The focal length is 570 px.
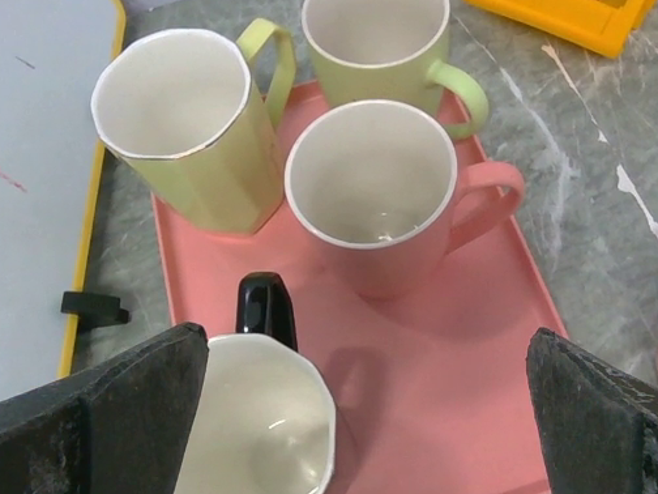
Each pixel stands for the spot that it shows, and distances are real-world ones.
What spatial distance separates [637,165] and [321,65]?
217 millimetres

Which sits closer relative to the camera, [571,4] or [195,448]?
[195,448]

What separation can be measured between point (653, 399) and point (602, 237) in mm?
280

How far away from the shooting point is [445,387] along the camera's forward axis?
12.51 inches

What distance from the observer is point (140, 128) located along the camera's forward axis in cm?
32.4

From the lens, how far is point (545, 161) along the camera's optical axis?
370 millimetres

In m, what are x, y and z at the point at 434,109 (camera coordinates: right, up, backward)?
(0.065, 0.084, -0.345)

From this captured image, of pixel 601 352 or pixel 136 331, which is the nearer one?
pixel 601 352

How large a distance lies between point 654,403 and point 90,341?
1.158ft

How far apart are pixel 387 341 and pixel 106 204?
8.82 inches

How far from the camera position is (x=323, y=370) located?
33.6 centimetres

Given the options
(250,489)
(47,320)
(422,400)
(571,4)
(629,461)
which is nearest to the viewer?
(629,461)

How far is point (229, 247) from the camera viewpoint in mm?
380

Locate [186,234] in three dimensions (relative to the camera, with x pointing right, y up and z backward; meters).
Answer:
(-0.094, 0.008, -0.390)

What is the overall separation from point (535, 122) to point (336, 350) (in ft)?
0.688

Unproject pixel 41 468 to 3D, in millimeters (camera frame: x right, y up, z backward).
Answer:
(-40, -31, -82)

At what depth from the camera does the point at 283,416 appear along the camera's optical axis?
310 millimetres

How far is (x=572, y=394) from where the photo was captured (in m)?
0.106

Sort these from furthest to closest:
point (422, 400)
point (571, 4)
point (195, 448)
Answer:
point (571, 4)
point (422, 400)
point (195, 448)

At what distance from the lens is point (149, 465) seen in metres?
0.117

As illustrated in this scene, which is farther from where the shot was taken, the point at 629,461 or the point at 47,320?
the point at 47,320

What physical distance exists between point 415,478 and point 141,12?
0.426 m

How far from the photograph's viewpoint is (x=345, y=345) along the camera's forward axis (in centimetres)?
33.9
